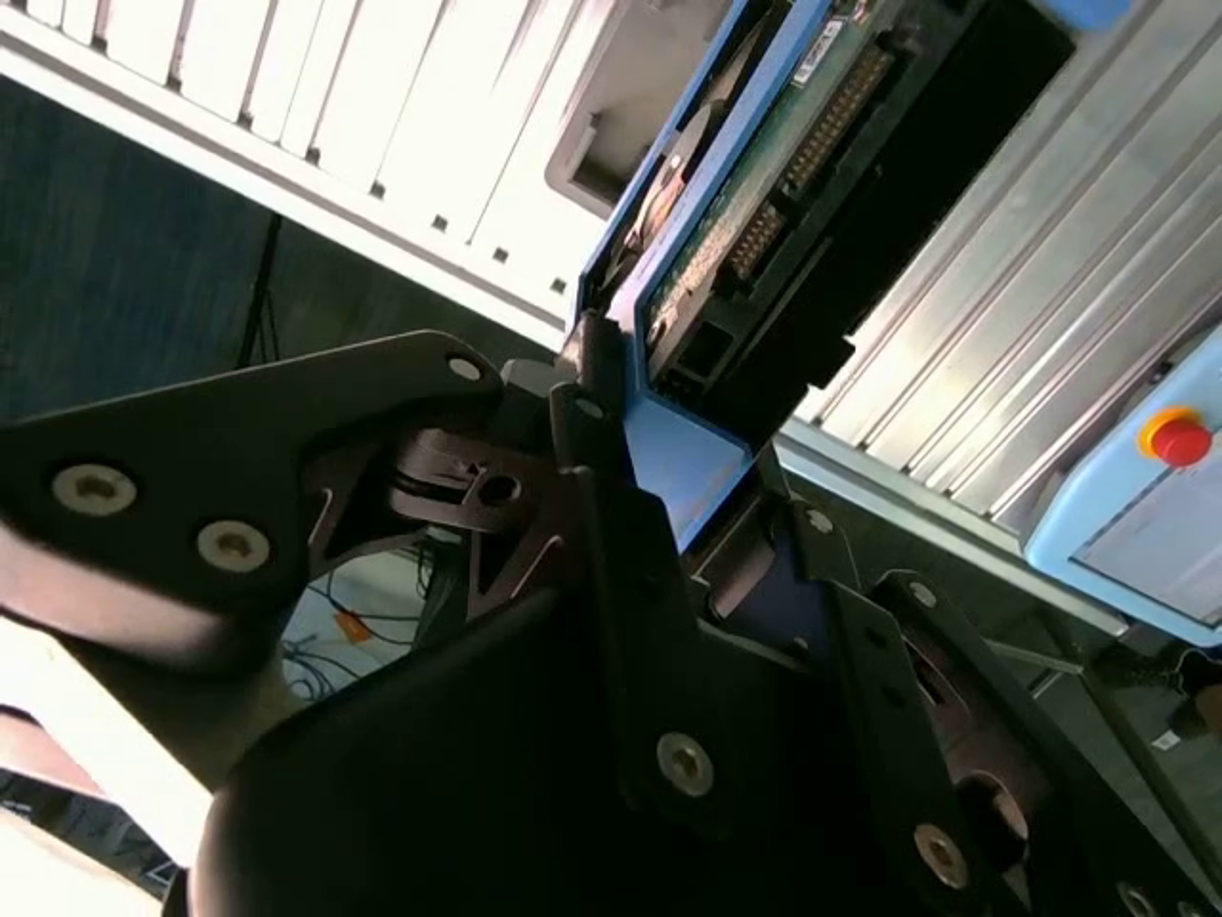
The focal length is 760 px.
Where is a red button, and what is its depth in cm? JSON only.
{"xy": [1180, 440], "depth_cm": 44.9}
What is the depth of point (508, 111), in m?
0.419
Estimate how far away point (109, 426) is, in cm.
7.5
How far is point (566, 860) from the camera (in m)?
0.061
